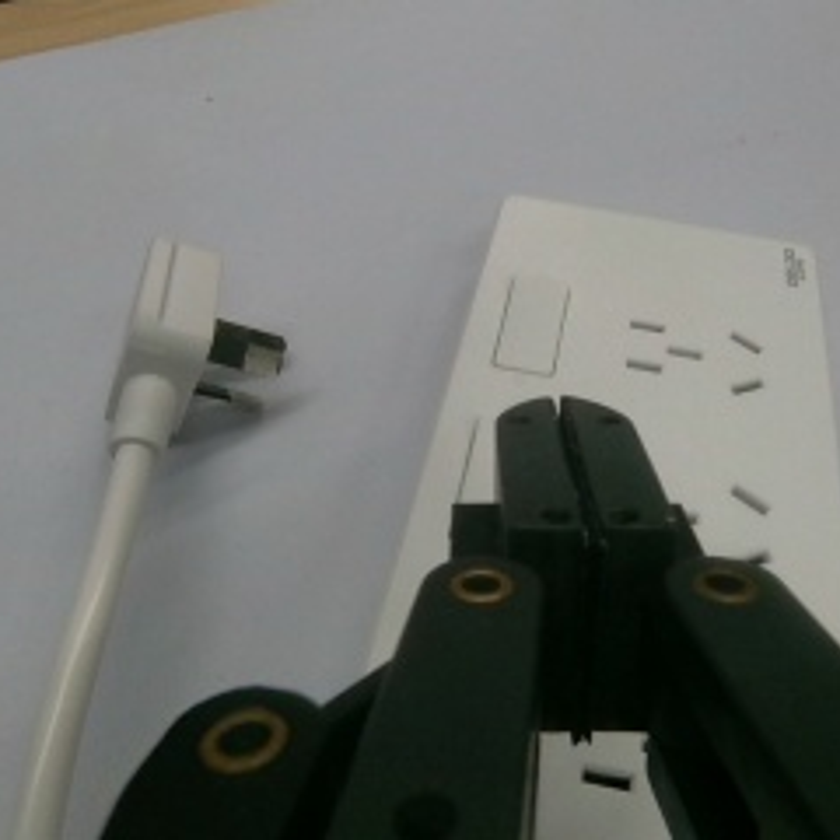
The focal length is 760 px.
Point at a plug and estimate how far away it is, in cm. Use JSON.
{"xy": [183, 341], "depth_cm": 15.8}
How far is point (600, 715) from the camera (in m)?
0.080
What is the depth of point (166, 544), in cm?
16.5
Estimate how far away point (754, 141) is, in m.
0.274
